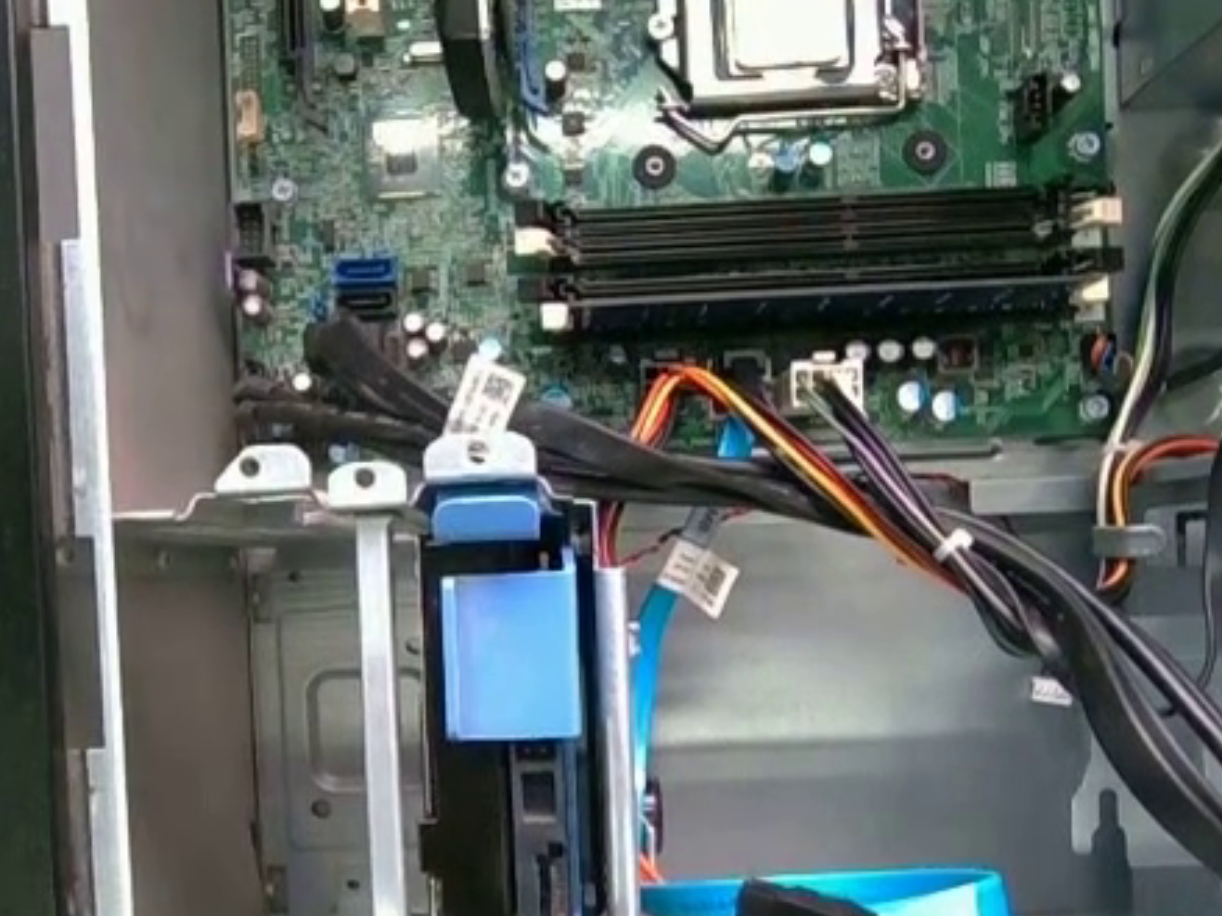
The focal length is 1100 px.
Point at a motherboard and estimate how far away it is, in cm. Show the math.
Pixel: (583, 151)
Opposite edges: (235, 182), (1106, 182)
Apparent span = 1106 - 235 = 871 px
True span ≈ 24.2 cm
Depth = focal length · true span / apparent span = 1100 · 24.2 / 871 = 30.6 cm
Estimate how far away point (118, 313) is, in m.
0.222
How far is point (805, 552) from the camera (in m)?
0.324
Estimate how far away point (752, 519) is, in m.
0.324
